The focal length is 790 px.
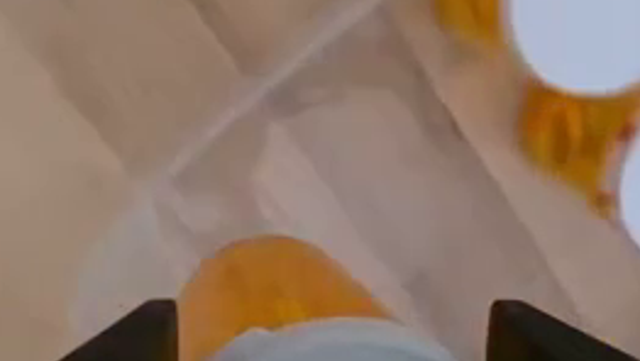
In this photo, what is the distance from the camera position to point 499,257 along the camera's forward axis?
0.881ft

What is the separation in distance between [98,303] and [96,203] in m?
0.033

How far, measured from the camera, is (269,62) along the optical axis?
0.237 metres

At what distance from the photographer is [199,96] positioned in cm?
23.5

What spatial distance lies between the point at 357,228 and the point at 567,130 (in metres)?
0.070

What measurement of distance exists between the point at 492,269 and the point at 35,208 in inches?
5.87

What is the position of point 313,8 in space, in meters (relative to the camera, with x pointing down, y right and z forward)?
(-0.051, -0.002, 0.235)

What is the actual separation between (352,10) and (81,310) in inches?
4.94

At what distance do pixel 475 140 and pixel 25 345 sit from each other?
0.157m

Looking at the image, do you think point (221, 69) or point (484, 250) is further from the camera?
point (484, 250)

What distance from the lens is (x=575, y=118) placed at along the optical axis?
0.226m

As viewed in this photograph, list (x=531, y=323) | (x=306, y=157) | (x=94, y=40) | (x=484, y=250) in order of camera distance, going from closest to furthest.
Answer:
(x=531, y=323)
(x=94, y=40)
(x=306, y=157)
(x=484, y=250)

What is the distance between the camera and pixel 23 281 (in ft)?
0.789

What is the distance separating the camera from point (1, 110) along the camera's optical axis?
226 millimetres

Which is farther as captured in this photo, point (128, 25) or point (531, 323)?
point (128, 25)

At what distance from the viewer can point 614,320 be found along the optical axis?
11.16 inches

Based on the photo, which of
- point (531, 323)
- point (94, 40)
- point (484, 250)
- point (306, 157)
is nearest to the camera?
point (531, 323)

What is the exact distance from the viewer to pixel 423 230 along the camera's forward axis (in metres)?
0.260

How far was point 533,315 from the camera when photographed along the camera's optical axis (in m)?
0.102

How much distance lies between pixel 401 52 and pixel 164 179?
0.082m

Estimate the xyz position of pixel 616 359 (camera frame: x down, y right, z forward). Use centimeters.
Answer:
(1.9, 3.2, 8.8)

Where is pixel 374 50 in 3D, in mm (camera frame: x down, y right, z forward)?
(-39, 16, 241)

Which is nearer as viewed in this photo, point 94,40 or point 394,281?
point 94,40
